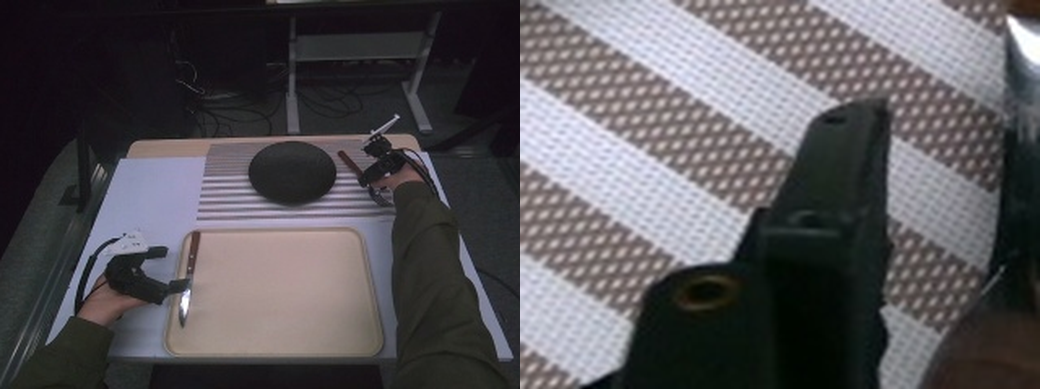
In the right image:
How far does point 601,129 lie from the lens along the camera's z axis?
13.5 centimetres

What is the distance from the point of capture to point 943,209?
0.406ft

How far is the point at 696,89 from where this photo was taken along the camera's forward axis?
13.3cm

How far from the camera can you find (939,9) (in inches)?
4.94

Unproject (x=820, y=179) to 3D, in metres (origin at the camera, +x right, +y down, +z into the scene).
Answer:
(0.004, -0.001, 0.077)

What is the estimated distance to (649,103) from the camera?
134 mm

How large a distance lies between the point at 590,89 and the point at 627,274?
0.031m

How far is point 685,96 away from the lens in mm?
133

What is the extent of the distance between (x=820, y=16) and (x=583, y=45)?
39mm

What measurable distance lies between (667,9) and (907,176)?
0.159ft

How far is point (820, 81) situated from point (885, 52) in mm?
12

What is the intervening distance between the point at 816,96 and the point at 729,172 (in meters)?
0.018

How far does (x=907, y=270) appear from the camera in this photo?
12.5 centimetres

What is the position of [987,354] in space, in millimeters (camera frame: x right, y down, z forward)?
(23, 18, 88)

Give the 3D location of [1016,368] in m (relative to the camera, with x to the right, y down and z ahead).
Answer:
(0.026, 0.019, 0.087)

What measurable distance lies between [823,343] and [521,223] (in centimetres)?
7.8

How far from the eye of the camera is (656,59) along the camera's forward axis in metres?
0.134

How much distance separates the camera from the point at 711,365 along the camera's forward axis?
0.203 ft
